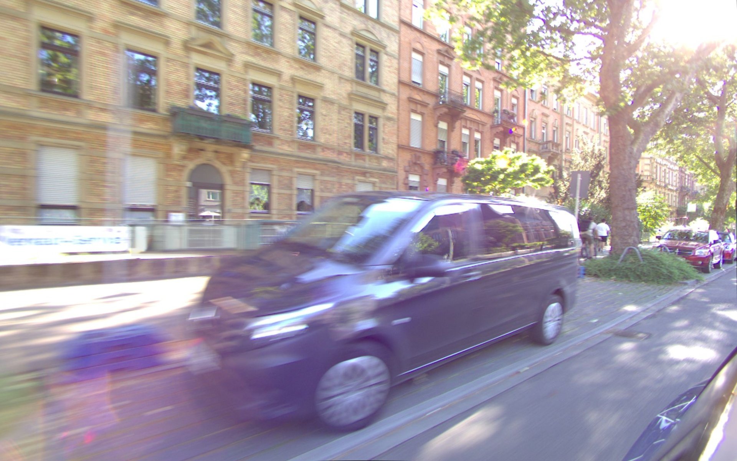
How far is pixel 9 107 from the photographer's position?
11209 mm

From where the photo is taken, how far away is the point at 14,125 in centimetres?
1133

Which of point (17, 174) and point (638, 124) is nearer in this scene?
point (17, 174)

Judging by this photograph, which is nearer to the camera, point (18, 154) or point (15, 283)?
point (15, 283)

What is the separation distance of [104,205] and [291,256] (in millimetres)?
12547

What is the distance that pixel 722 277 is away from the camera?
11.8 meters

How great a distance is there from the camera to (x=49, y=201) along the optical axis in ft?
39.4

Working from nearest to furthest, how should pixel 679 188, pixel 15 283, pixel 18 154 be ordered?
pixel 15 283 → pixel 18 154 → pixel 679 188

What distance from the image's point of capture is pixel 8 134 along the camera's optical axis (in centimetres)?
1126

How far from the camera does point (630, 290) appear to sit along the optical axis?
356 inches

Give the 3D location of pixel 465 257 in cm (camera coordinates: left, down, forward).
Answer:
(-102, 30, 381)

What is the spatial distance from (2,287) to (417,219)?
25.8 ft

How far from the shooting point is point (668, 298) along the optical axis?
8.33 m

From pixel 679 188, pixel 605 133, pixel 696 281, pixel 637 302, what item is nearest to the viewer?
pixel 637 302

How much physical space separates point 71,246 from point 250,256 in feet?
20.6

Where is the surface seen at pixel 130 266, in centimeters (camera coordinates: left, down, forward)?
(494, 83, 808)

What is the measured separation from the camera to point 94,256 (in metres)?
8.43

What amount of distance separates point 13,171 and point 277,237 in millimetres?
11995

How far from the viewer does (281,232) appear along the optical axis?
4.19 meters

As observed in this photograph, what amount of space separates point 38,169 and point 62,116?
1741 mm

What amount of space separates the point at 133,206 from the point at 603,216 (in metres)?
27.4

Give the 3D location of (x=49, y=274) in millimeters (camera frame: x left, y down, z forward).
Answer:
(5963, 881, 7228)

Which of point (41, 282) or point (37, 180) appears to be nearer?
point (41, 282)
